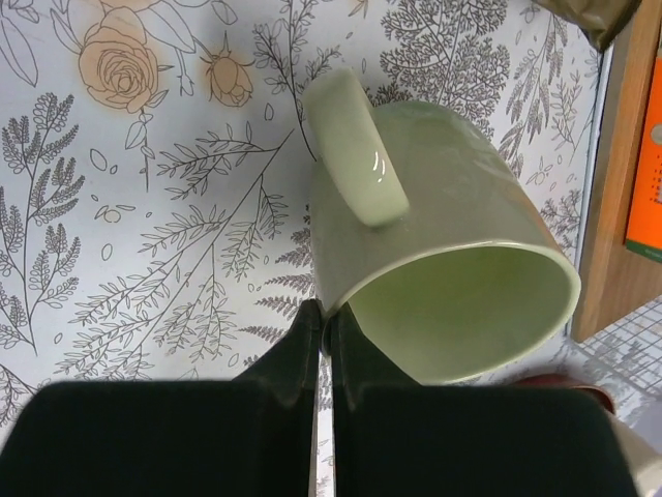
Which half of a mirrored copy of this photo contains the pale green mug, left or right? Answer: left
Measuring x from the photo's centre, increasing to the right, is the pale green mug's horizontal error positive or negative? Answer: positive
